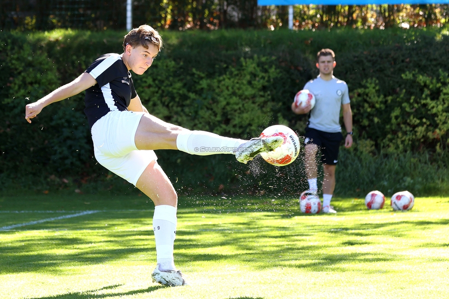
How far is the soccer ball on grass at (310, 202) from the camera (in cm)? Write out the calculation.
Endpoints: (310, 190), (310, 213)
Real size ≈ 32.1 cm
Apparent size = 213 - 190 = 23 px
Focal length ≈ 1100 px
Depth = focal length · real size / apparent size = 1100 · 32.1 / 23 = 1535.2 cm
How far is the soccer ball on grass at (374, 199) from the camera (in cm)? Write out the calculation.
Endpoints: (364, 200), (384, 200)
Real size ≈ 28.9 cm
Apparent size = 384 - 364 = 20 px
Depth = focal length · real size / apparent size = 1100 · 28.9 / 20 = 1589.5 cm
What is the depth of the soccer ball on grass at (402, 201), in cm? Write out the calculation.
Endpoints: (390, 200), (414, 200)
Real size ≈ 32.5 cm
Apparent size = 414 - 390 = 24 px
Depth = focal length · real size / apparent size = 1100 · 32.5 / 24 = 1489.6 cm
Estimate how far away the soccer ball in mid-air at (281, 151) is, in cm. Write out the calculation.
Endpoints: (279, 124), (279, 166)
Real size ≈ 30.6 cm
Apparent size = 166 - 124 = 42 px
Depth = focal length · real size / apparent size = 1100 · 30.6 / 42 = 801.4 cm
